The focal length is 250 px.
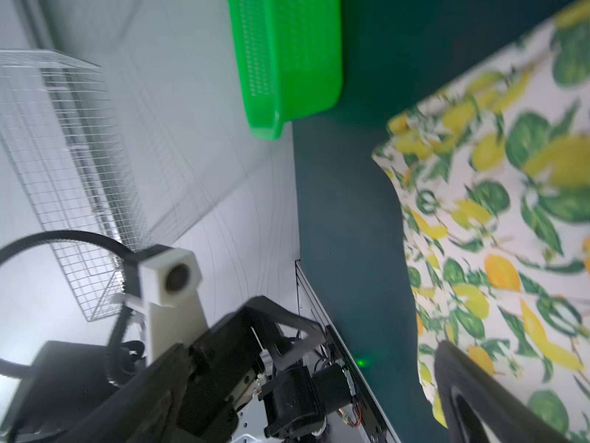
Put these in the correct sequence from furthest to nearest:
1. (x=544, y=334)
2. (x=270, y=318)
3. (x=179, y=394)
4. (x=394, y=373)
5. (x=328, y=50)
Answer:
(x=394, y=373)
(x=328, y=50)
(x=270, y=318)
(x=544, y=334)
(x=179, y=394)

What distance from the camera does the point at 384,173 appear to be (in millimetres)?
263

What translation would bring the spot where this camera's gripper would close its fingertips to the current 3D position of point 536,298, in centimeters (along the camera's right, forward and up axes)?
(12.7, 3.3, 0.9)

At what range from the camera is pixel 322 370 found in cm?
43.8

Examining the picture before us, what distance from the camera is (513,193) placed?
12.7 cm

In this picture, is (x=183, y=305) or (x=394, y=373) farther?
(x=394, y=373)

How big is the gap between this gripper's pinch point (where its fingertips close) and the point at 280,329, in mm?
138

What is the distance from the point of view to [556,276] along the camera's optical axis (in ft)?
0.385

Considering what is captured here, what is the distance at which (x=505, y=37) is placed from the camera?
0.440ft

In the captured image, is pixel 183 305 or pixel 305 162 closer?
pixel 183 305

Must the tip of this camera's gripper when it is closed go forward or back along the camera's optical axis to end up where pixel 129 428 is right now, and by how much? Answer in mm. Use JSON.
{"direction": "back", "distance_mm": 27}

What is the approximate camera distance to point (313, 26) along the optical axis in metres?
0.259

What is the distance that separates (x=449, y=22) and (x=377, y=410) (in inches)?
17.63

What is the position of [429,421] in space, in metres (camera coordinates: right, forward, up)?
(0.145, 0.264, -0.201)

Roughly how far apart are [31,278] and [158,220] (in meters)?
0.252

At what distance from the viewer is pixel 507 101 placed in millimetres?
124

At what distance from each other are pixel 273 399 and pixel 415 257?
312 millimetres

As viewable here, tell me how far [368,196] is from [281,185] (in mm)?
337

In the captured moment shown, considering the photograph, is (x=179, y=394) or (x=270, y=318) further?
(x=270, y=318)

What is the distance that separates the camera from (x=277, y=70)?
250mm

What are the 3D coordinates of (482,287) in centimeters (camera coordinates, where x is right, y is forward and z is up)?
(12.5, 15.9, -4.1)

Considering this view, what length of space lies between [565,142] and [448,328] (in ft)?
0.477

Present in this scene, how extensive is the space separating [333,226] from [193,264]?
10.76 inches

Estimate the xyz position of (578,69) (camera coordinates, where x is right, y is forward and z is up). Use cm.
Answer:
(12.0, 9.6, 6.0)

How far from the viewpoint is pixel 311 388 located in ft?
1.292

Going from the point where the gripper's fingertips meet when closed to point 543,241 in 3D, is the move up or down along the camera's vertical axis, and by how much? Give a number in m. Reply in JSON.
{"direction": "up", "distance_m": 0.039}

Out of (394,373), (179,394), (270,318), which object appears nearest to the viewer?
(179,394)
